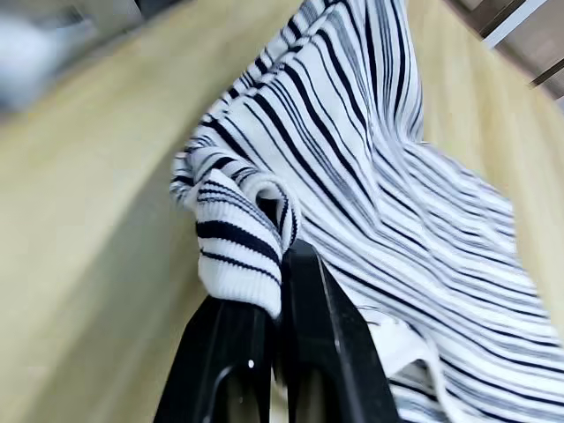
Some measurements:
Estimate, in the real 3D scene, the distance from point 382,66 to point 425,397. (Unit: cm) 19.5 cm
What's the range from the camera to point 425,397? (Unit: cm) 13.2 cm
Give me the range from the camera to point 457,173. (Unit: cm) 24.6 cm
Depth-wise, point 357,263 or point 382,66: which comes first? point 357,263
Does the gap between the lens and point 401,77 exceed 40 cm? no
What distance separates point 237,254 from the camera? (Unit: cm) 6.1 cm
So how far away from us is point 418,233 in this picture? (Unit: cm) 18.5 cm
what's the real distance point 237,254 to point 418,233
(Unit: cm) 16.2 cm
